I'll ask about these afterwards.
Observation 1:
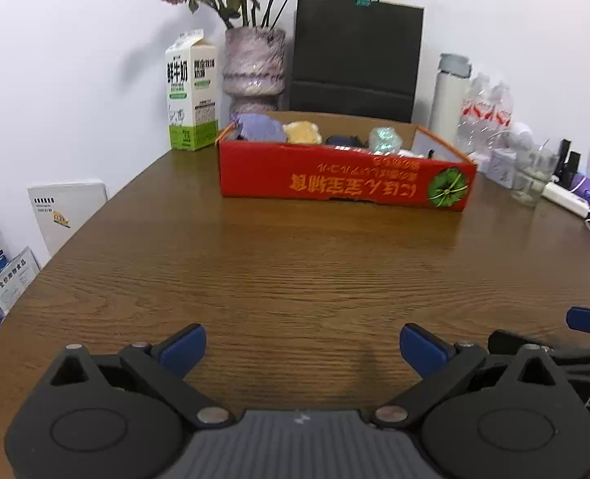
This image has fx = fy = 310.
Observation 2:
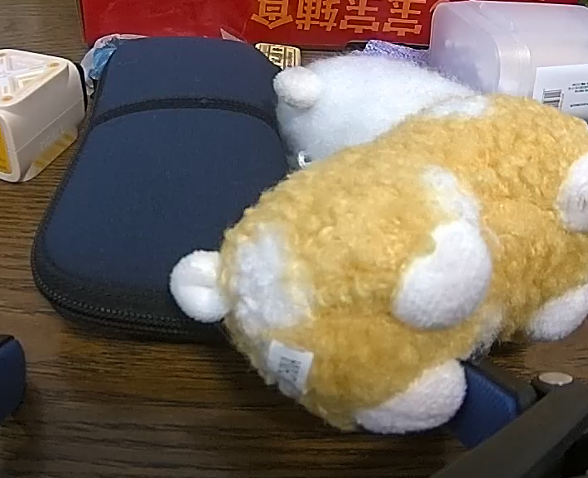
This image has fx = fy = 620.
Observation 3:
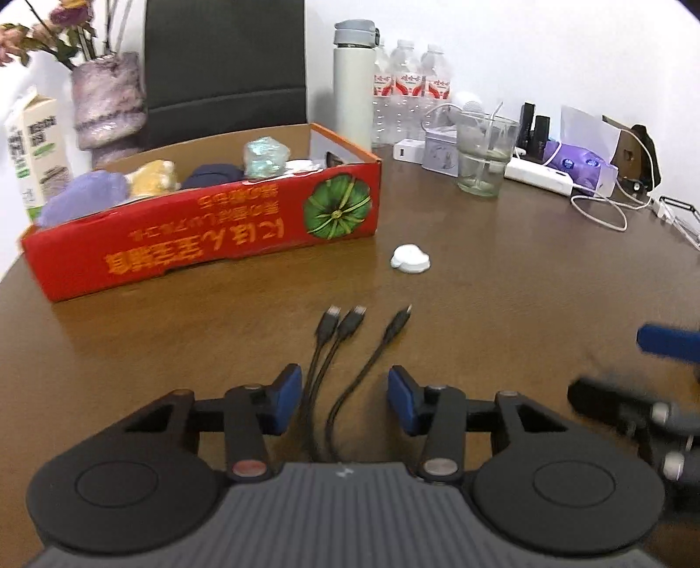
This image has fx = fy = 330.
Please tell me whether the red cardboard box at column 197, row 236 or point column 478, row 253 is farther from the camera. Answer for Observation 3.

Point column 478, row 253.

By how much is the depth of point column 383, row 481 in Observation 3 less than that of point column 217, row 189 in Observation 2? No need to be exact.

0.11 m.

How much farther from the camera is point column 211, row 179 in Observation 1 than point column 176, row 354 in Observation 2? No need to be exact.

0.26 m.

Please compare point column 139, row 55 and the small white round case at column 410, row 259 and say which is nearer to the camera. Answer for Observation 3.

The small white round case at column 410, row 259.

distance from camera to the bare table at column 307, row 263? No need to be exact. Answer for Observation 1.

0.27 m.

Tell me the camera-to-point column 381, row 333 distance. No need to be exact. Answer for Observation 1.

0.20 m.

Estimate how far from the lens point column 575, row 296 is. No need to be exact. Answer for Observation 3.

0.23 m.

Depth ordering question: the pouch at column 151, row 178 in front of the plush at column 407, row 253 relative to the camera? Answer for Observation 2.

No.

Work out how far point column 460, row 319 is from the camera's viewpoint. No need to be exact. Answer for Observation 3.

0.21 m.

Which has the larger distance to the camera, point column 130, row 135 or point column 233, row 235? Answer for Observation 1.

Point column 130, row 135.

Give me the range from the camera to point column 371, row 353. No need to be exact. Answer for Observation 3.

0.19 m.

